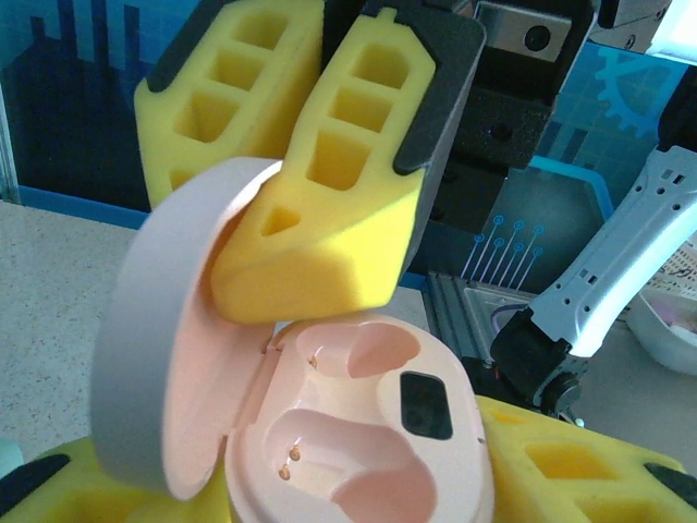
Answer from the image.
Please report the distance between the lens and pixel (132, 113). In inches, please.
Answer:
Around 24.8 inches.
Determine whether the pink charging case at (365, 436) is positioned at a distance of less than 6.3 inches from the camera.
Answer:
Yes.
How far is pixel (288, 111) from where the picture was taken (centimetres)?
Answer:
Around 8.5 centimetres.
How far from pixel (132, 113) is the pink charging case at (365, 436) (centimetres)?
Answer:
Around 69.7 centimetres.
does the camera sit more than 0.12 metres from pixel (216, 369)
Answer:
No.
